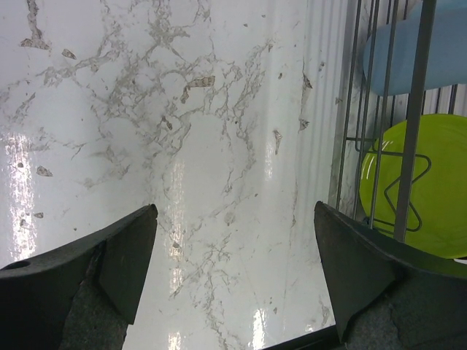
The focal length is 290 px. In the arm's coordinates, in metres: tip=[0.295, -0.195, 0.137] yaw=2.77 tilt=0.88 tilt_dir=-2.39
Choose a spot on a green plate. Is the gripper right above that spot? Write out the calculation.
Green plate: at (438, 197)
Going straight down, the gripper lands at: (171, 183)
Gap right in the image ≈ 0.246 m
Gap up in the image ≈ -0.020 m
Image right, in the arm's axes = (cos(yaw), sin(yaw)) = (cos(2.77), sin(2.77)) = (-0.932, 0.363)
Image up, in the arm's axes = (-sin(yaw), cos(yaw)) = (-0.363, -0.932)
Move = gap right * image right + gap up * image up = 0.246 * (-0.932, 0.363) + (-0.020) * (-0.363, -0.932) = (-0.222, 0.108) m
Goal = tip + move = (0.295, -0.195) + (-0.222, 0.108) = (0.073, -0.087) m
Distance to move = sqrt((-0.222)^2 + 0.108^2) = 0.247 m
Lined up (within 0.02 m)? 0.247 >= 0.02, so no
